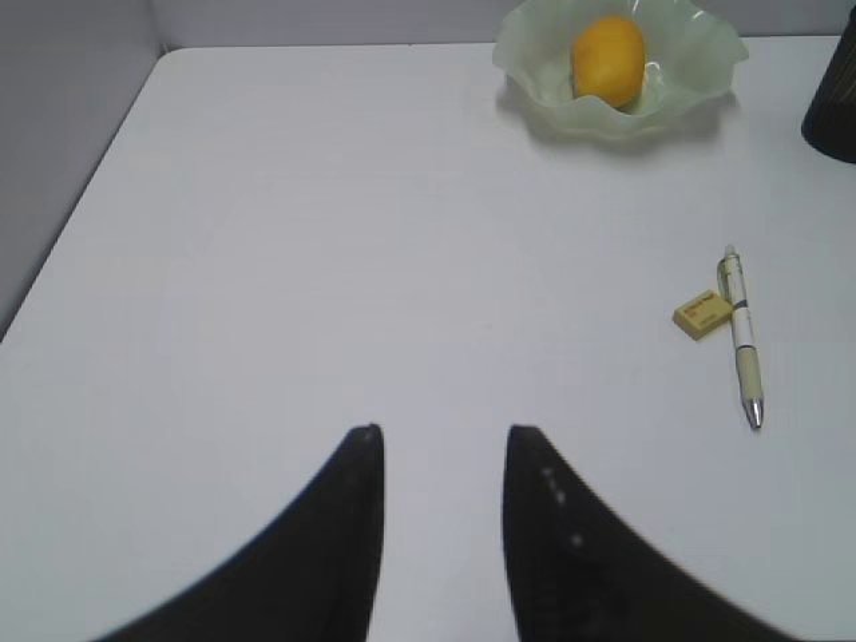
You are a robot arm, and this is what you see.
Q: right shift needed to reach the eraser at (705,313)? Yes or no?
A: yes
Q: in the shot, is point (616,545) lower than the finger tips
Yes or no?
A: yes
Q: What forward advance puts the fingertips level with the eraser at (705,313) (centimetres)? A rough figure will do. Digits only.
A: 29
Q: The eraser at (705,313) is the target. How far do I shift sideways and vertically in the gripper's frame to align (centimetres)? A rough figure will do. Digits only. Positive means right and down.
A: (17, 9)
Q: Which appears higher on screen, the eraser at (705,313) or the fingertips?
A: the eraser at (705,313)
